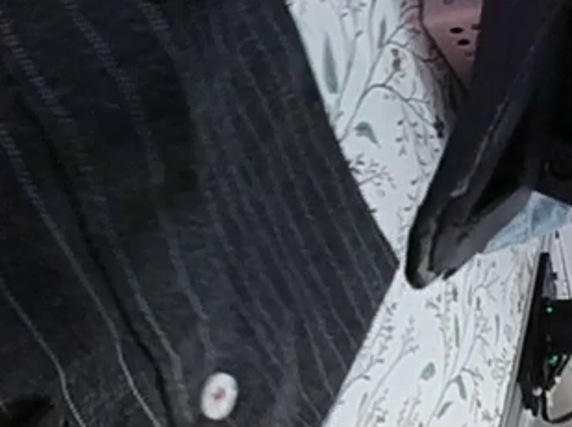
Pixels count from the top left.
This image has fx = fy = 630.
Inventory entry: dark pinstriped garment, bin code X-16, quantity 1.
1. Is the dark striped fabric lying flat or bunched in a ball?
Mostly flat, with some creases
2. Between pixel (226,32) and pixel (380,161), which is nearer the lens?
Pixel (226,32) sits closer.
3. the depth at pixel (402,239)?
About 0.351 m.
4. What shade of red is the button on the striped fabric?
It isn't red; it's mostly white.
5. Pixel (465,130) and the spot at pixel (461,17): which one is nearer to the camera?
Should be pixel (465,130).
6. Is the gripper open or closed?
Only one dark, pointed part that may be a gripper finger is clearly visible, so I can't tell if it is open or closed.
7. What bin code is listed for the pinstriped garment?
The listed bin code is X-16.
